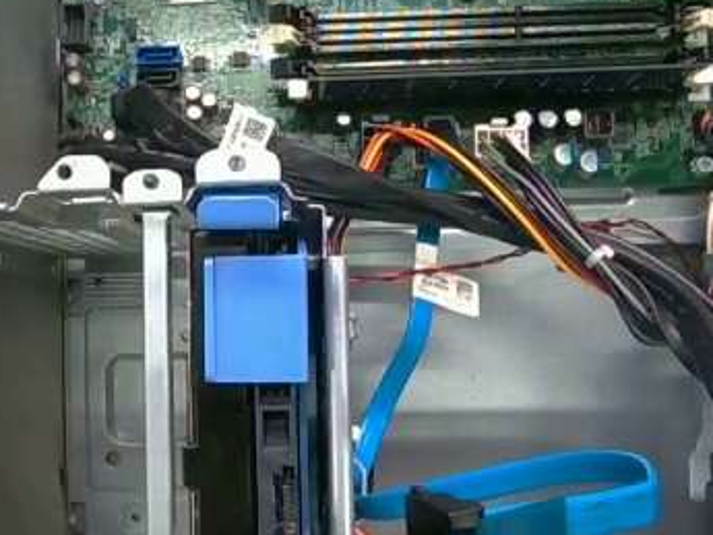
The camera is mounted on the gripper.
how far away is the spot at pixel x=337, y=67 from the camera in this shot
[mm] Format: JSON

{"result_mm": 306}

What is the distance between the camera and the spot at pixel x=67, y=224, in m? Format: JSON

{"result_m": 0.193}

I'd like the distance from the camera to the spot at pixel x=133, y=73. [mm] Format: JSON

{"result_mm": 309}

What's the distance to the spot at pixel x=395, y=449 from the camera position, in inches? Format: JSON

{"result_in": 12.9}

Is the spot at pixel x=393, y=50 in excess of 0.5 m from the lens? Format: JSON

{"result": false}

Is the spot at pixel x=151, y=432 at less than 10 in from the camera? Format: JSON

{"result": true}

